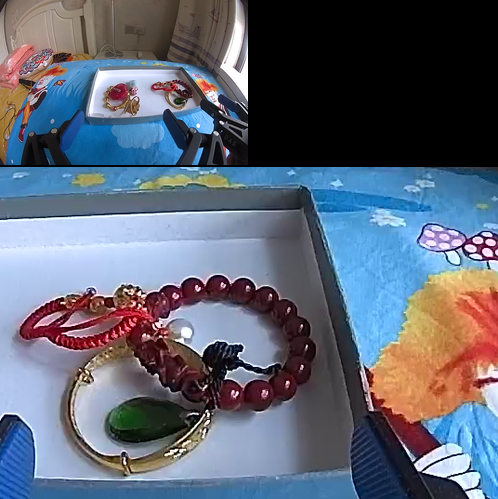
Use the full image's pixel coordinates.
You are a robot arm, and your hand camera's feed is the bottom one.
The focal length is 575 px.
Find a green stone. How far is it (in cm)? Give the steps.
Position in the image: (152, 420)
Endpoints: (105, 420), (198, 420)
Span in the image = 198 - 105 = 93 px
Physical span ≈ 3.5 cm
Depth = focal length · physical span / span in the image = 575 · 3.5 / 93 = 21.6 cm
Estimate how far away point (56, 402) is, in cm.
22.4
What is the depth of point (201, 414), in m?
0.20
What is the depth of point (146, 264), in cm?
29.1
